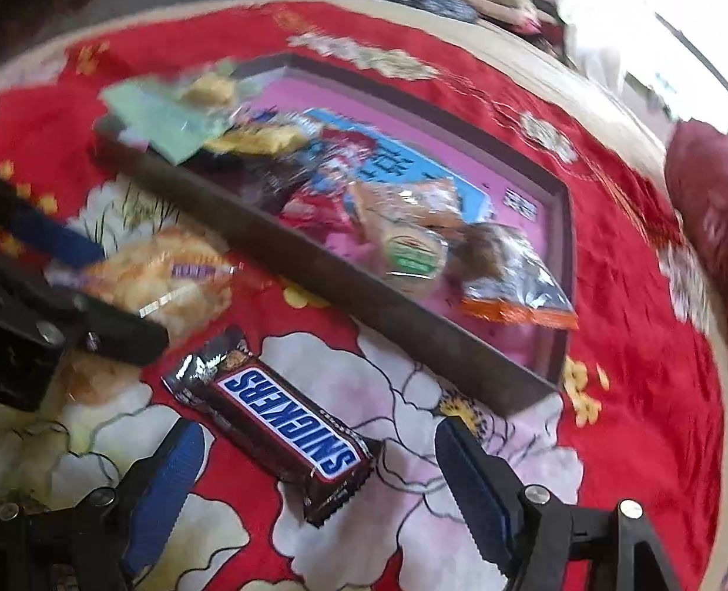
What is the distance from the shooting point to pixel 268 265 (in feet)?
0.547

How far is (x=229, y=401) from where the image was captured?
0.391ft

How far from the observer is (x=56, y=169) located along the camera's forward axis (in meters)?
0.162

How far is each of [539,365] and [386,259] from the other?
0.094m

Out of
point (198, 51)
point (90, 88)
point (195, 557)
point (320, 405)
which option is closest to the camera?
point (195, 557)

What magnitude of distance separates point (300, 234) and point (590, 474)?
185 millimetres

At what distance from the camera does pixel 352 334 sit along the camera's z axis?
0.160 m

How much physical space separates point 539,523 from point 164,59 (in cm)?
43.2

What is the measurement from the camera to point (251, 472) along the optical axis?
4.52 inches

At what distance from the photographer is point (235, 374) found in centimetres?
12.8

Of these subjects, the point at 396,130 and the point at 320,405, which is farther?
the point at 396,130

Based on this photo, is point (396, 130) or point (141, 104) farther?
point (396, 130)

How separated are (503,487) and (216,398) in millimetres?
101

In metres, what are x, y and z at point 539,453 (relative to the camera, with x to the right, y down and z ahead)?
(0.086, 0.073, 0.147)

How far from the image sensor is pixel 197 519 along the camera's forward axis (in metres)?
0.095

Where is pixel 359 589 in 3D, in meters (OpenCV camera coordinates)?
(0.002, 0.101, 0.095)

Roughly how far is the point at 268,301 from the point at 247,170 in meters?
0.075

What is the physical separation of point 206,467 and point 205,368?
0.132 ft

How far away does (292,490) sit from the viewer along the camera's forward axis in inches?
4.52

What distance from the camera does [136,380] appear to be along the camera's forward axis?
117mm

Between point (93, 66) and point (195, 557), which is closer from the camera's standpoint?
point (195, 557)

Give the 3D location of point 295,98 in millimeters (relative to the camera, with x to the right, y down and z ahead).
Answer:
(-57, -179, 288)

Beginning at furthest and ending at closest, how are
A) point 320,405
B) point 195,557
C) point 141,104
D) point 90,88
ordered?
1. point 90,88
2. point 141,104
3. point 320,405
4. point 195,557
